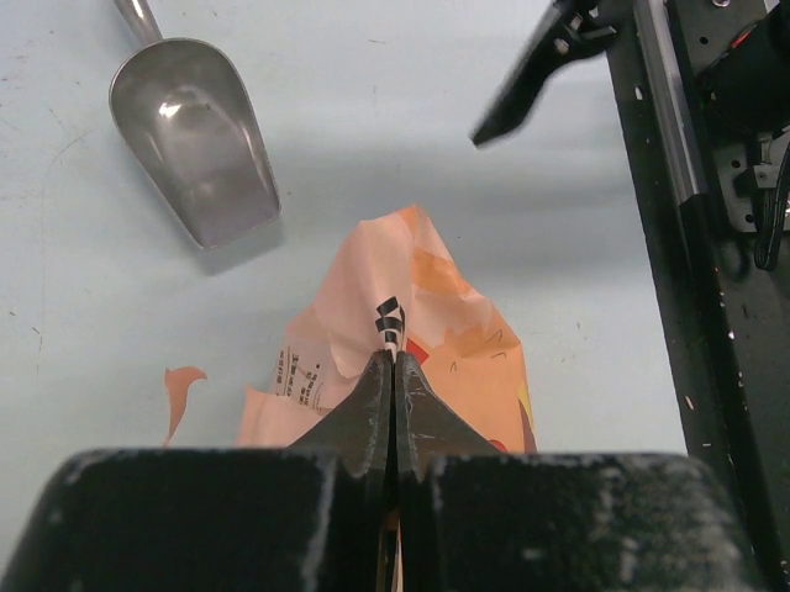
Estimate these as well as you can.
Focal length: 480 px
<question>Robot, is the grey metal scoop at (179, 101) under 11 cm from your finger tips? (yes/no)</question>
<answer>no</answer>
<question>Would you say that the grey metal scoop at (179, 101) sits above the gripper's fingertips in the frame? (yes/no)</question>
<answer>yes</answer>
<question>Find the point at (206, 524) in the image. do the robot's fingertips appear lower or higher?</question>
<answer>higher</answer>
